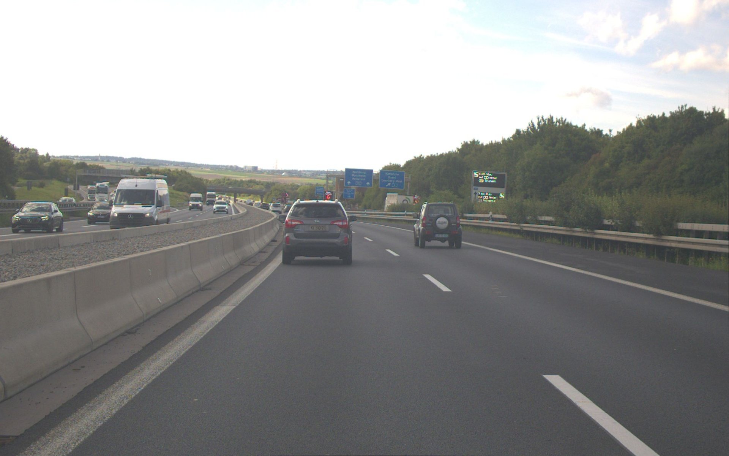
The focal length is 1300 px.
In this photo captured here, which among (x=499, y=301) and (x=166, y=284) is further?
(x=499, y=301)

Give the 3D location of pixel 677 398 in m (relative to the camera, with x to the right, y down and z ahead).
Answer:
(2.54, 1.40, 10.47)

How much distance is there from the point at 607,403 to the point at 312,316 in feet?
27.1

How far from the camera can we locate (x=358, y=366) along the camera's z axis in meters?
12.6

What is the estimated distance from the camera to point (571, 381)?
1155cm

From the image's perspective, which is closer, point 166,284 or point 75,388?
point 75,388

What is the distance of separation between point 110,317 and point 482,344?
4249mm

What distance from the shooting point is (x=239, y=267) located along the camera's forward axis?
30038mm

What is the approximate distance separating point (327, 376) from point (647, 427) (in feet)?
11.6

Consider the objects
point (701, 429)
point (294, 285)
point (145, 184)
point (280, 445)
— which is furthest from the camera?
point (145, 184)

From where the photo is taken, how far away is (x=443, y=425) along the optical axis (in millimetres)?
9235

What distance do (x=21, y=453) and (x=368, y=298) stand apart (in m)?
13.4

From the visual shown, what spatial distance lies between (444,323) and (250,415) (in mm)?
7716

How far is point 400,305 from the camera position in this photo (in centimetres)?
2003

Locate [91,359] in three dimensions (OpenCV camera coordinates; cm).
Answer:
(-271, 135, 1305)

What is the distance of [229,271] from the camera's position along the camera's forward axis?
27.9 meters

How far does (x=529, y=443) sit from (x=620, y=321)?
9.42 metres

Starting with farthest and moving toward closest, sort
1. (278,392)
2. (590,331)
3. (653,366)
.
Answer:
1. (590,331)
2. (653,366)
3. (278,392)

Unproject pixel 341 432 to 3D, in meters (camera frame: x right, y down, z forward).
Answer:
(-0.14, 1.41, 8.81)

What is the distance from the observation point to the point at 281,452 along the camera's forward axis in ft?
26.9

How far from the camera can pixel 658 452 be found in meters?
8.36

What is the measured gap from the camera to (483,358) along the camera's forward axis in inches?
523
